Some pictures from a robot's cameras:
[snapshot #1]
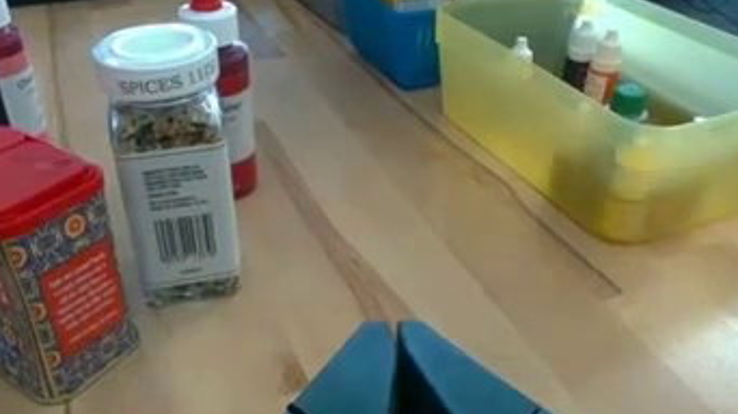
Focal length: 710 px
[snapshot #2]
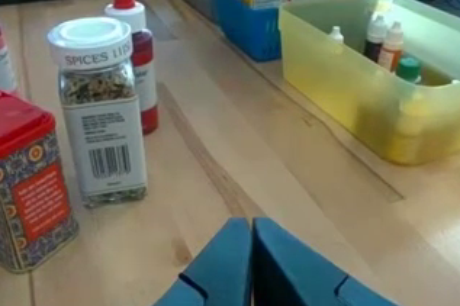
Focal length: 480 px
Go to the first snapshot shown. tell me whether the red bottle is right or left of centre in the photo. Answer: left
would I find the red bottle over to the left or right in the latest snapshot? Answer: left
